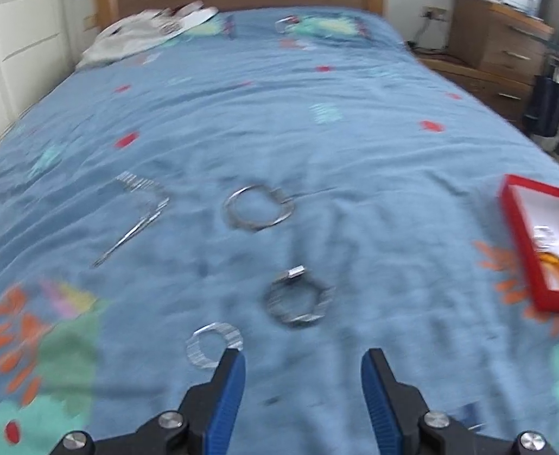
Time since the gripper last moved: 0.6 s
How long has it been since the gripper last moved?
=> The gripper last moved 0.6 s ago.
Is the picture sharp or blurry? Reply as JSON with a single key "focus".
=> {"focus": "blurry"}
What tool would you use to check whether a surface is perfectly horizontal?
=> A spirit level
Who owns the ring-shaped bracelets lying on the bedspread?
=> The photo can't tell me who owns them.
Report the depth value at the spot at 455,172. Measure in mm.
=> 438 mm from the camera.
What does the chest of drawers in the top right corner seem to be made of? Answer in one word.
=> Wood
